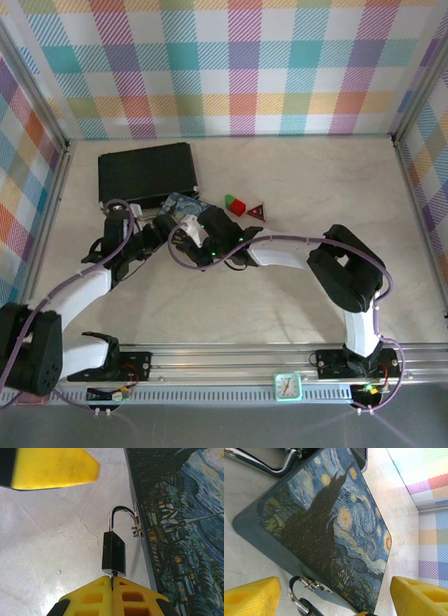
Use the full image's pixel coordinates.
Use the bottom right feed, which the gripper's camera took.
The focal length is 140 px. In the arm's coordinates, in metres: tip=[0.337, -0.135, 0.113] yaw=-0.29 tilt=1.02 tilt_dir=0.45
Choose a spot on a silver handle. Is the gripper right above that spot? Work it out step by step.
Silver handle: at (277, 472)
Where the gripper would land: (310, 580)
Offset right in the picture ≈ -0.007 m
Offset up in the picture ≈ 0.112 m
Picture right, in the arm's axes = (cos(yaw), sin(yaw)) = (cos(-0.29), sin(-0.29)) = (0.958, -0.286)
Picture up, in the arm's axes = (-sin(yaw), cos(yaw)) = (0.286, 0.958)
Move = offset right × picture right + offset up × picture up = -0.007 × (0.958, -0.286) + 0.112 × (0.286, 0.958) = (0.025, 0.109) m
Goal = tip + move = (0.337, -0.135) + (0.025, 0.109) = (0.362, -0.026) m
Distance to move = √(0.025² + 0.109²) = 0.112 m
Lined up (within 0.02 m)? 0.112 ≥ 0.02, so no
